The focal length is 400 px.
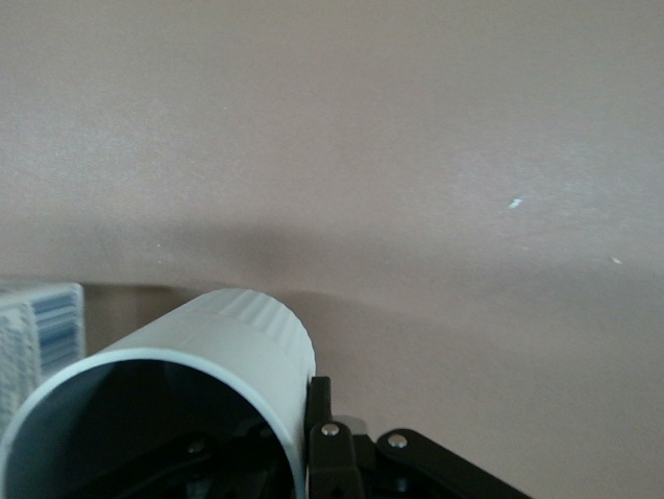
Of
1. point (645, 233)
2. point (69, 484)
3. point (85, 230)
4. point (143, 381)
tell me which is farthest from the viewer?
point (85, 230)

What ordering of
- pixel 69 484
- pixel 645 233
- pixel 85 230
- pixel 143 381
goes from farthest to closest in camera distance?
pixel 85 230
pixel 645 233
pixel 143 381
pixel 69 484

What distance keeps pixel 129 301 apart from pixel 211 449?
0.541 ft

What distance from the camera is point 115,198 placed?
0.242 metres

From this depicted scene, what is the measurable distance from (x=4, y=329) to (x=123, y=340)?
3.40 inches

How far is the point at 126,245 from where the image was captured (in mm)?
244

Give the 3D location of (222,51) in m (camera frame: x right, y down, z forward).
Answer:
(-0.063, -0.113, 0.230)

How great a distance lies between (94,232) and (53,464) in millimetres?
144

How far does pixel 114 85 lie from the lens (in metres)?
0.236

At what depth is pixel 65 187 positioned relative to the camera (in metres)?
0.244

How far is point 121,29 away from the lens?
233 mm

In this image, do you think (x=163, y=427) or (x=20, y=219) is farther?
(x=20, y=219)

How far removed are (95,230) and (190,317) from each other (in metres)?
0.138

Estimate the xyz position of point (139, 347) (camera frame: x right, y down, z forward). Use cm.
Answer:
(-5.7, 2.9, 12.0)

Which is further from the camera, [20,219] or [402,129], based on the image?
[20,219]

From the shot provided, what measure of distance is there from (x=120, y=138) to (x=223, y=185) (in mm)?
68

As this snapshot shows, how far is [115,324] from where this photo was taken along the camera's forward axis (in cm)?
24.7

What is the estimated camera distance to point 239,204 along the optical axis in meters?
0.236

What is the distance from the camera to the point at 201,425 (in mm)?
202

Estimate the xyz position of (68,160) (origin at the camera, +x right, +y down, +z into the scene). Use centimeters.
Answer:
(-15.9, -5.4, 24.2)

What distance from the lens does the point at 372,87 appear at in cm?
22.5

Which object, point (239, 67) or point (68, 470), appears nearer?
point (68, 470)

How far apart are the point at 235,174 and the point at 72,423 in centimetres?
14.4
